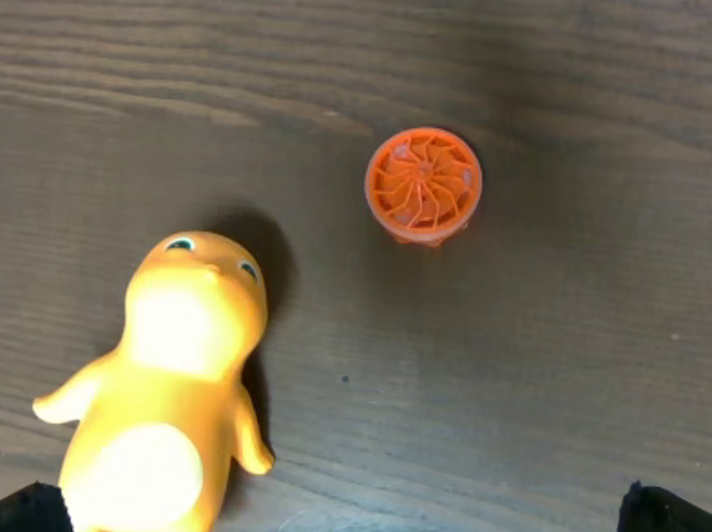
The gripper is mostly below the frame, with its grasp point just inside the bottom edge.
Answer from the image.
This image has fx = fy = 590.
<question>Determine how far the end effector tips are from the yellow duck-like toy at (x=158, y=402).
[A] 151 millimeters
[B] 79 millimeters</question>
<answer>A</answer>
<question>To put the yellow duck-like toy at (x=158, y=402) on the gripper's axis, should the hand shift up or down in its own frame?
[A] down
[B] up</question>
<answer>A</answer>
